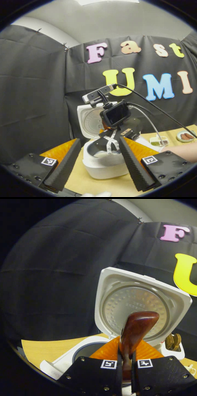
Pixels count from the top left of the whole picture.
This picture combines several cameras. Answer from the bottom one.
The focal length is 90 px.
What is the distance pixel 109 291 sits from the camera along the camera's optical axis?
0.670 ft

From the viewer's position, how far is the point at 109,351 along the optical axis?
0.300ft

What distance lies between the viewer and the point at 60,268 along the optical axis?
30.04 inches

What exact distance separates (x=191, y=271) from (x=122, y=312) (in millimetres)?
572

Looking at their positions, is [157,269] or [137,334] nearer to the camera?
[137,334]

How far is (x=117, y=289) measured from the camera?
193mm

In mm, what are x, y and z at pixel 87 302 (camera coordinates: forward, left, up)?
(793, 102, -51)

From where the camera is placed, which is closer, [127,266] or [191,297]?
[191,297]

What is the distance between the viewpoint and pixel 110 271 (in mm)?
184

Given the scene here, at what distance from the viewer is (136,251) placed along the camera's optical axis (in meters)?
0.597

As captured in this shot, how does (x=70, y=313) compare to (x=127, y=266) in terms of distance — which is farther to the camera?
(x=70, y=313)

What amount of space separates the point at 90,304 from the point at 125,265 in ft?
1.602

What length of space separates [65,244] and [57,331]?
110.9 cm

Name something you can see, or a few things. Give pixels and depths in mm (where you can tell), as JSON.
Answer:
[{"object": "rice cooker", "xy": [91, 349]}, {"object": "toaster", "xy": [173, 348], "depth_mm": 185}, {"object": "wooden spoon", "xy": [136, 327], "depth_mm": 69}]

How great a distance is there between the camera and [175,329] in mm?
373

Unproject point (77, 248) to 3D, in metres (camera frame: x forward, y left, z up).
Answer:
(0.752, 0.254, 0.541)

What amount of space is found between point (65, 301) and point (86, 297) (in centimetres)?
29.2

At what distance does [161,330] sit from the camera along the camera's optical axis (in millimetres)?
163
